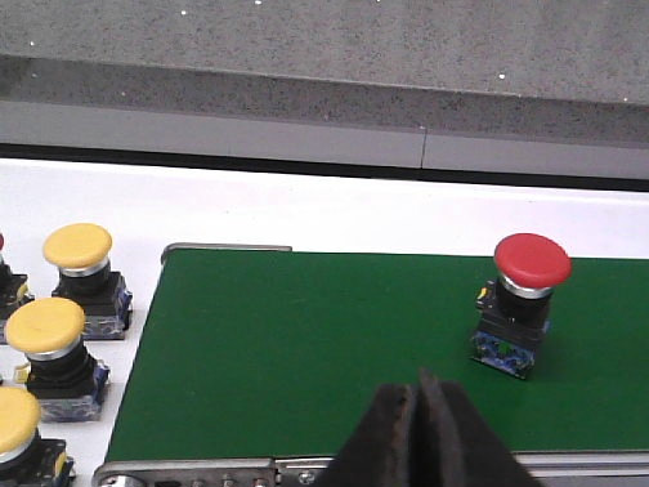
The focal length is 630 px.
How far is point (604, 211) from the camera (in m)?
0.593
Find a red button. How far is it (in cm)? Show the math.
Position in the image: (531, 259)
Edge pixels: (495, 260), (569, 260)
Size in the image = 569 - 495 = 74 px
Real size ≈ 3.8 cm
Distance from the camera = focal length · real size / size in the image = 630 · 3.8 / 74 = 32.4 cm
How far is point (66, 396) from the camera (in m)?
0.363
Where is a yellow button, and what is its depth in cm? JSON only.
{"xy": [75, 246], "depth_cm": 38.2}
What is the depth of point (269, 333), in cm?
35.7
